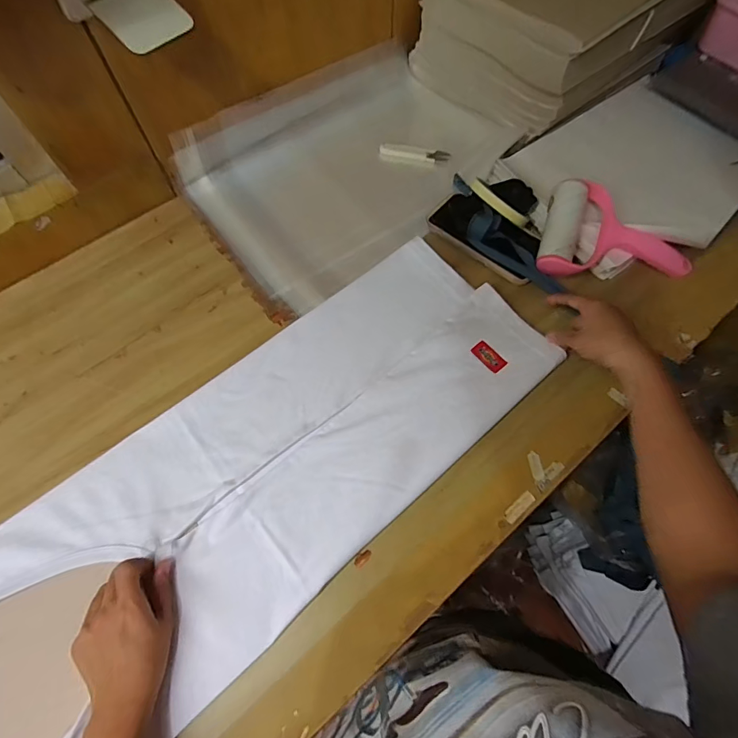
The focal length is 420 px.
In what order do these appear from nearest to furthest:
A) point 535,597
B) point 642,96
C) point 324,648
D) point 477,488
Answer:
point 324,648
point 477,488
point 642,96
point 535,597

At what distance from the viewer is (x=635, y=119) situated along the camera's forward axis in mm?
598

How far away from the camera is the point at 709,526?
321 millimetres

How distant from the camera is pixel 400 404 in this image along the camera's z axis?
45.6 cm

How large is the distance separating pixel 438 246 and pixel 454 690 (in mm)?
467

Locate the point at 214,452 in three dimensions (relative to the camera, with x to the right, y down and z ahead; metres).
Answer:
(-0.163, 0.088, 0.439)

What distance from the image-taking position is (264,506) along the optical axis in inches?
16.33

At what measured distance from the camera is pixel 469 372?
0.476m

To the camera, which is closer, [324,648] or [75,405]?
[324,648]

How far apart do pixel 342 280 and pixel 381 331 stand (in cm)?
9.8

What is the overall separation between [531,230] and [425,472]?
364 mm

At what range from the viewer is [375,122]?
663mm

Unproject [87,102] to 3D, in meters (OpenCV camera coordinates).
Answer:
(-0.306, -0.290, 0.453)

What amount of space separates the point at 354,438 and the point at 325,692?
224mm

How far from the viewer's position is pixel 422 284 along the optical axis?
0.516 metres

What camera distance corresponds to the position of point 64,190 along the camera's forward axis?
50.8 cm

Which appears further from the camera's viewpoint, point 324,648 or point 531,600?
point 531,600

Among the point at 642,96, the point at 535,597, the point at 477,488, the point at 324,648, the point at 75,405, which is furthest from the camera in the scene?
the point at 535,597

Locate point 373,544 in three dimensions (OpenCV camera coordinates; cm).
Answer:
(0.4, 17.0, 40.3)

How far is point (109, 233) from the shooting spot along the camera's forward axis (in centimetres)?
57.6

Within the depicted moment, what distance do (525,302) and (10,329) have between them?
0.633m

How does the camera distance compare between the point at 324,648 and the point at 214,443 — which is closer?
the point at 324,648

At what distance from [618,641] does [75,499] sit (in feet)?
2.739
